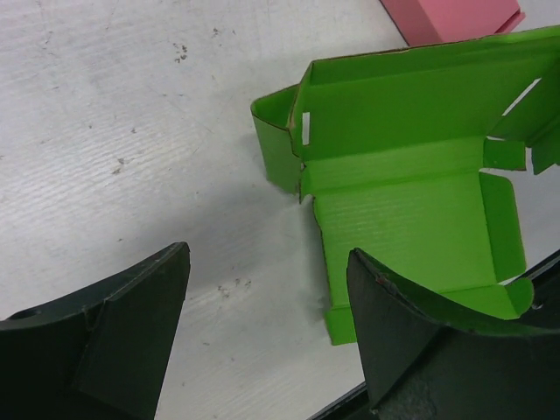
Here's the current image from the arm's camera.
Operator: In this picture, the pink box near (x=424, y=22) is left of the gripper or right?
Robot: Right
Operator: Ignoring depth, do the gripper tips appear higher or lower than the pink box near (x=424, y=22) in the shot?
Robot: Lower
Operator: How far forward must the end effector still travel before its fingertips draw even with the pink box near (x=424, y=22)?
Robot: About 17.7 cm
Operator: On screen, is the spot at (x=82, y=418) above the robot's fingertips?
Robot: No
